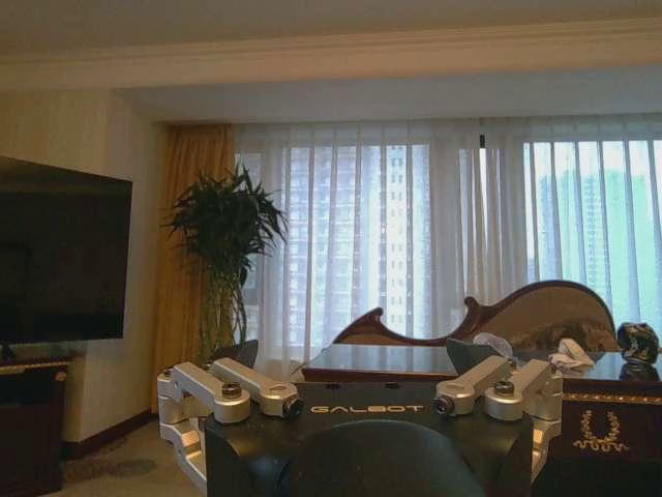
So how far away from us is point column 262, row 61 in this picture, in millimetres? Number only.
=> 2415
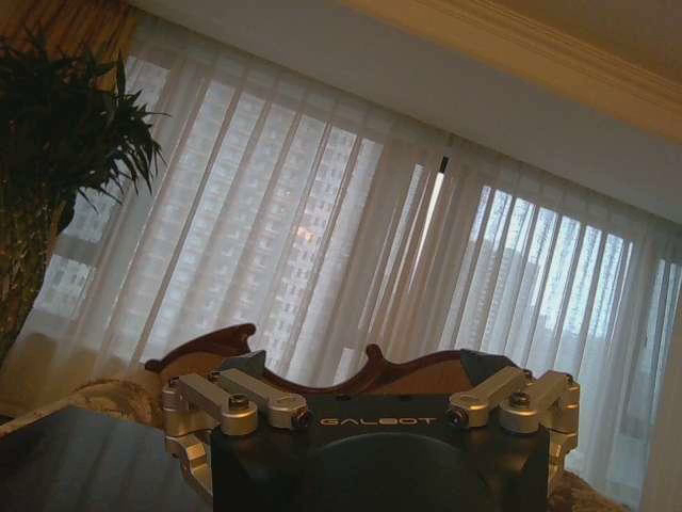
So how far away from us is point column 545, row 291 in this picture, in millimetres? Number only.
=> 2690
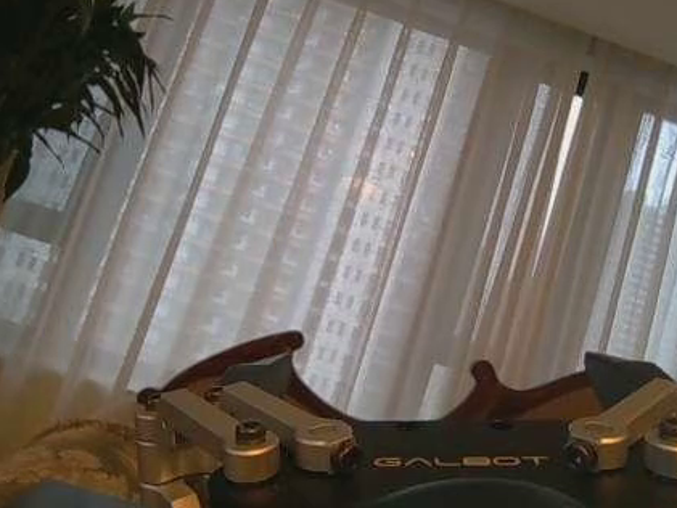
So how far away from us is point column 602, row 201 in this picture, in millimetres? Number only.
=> 2493
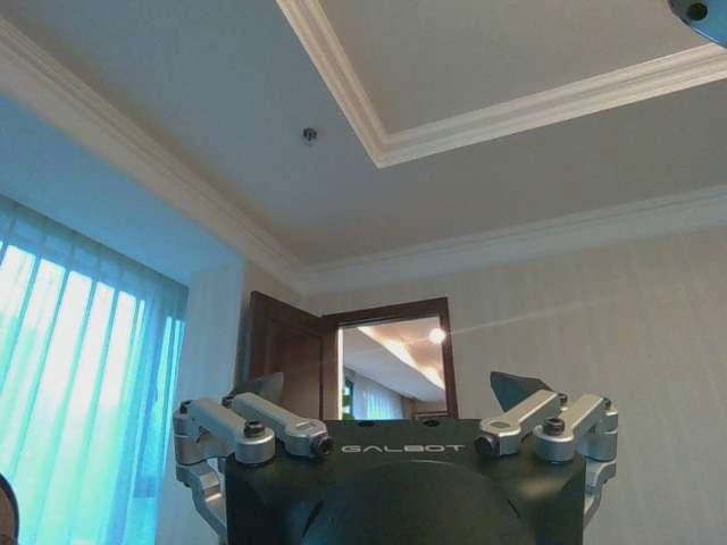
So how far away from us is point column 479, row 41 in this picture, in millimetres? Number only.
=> 1810
